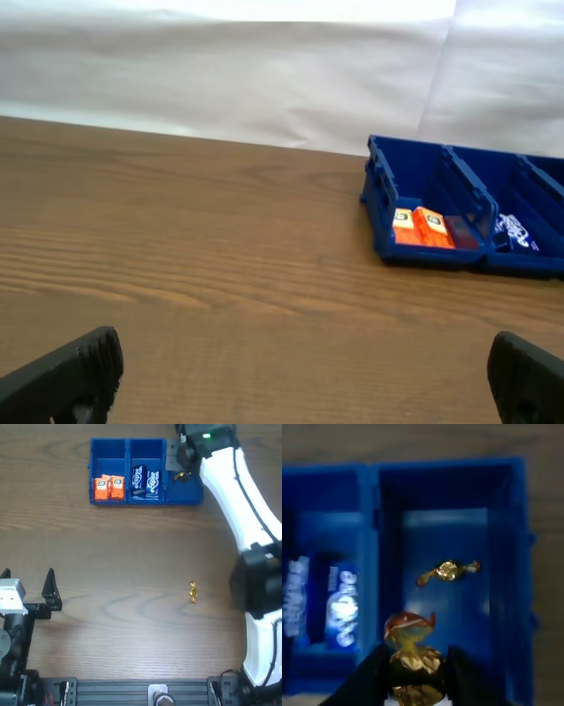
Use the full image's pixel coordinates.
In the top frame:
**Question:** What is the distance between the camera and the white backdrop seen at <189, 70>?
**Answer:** 55.7 centimeters

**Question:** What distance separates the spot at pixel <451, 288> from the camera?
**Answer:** 36.7 centimeters

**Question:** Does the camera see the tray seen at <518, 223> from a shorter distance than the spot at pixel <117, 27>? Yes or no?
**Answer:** yes

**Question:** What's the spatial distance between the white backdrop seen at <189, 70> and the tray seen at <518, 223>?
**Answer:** 47.6 centimeters

